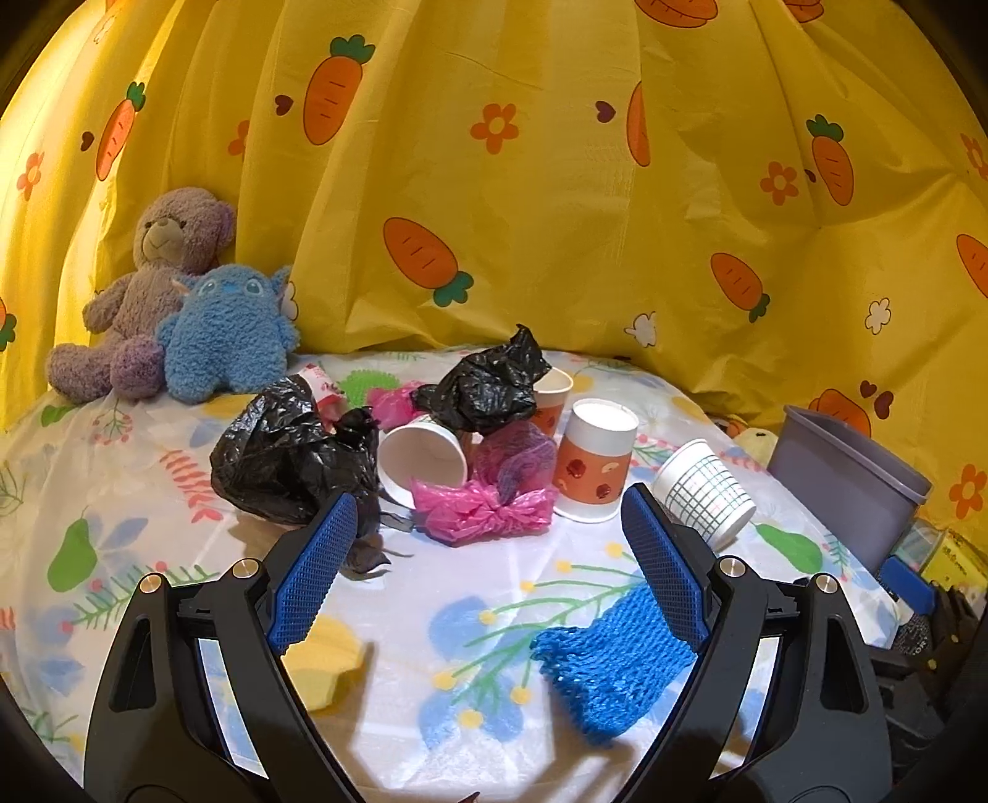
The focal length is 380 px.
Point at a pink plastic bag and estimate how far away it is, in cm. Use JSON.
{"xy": [464, 514], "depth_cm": 23.7}
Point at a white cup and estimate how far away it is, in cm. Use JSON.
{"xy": [694, 486], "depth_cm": 25.4}
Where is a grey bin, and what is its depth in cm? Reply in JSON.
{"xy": [807, 456], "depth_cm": 30.4}
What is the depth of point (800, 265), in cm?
51.8
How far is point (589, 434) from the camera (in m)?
0.261
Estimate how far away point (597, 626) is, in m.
0.174
